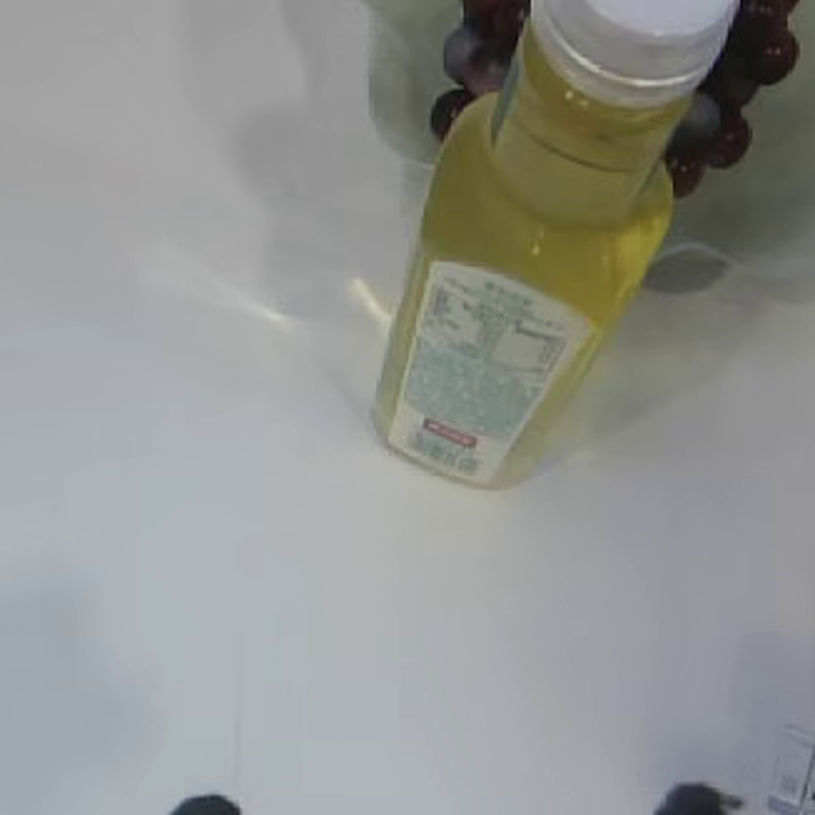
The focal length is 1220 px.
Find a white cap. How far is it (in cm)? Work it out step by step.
Position in the image: (626, 48)
Edge pixels: (547, 52), (719, 52)
Size in pixels = 719 - 547 = 172 px
Physical size ~ 3.5 cm
Distance = focal length * physical size / size in pixels = 1220 * 3.5 / 172 = 24.8 cm
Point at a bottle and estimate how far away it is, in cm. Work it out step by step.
Position in the image: (549, 210)
Edge pixels: (432, 189), (651, 256)
Size in pixels = sqrt((651 - 432)**2 + (256 - 189)**2) = 229 px
Physical size ~ 5.8 cm
Distance = focal length * physical size / size in pixels = 1220 * 5.8 / 229 = 30.9 cm
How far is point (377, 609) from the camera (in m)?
0.406
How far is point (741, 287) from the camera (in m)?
0.471
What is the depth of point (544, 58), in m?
0.258
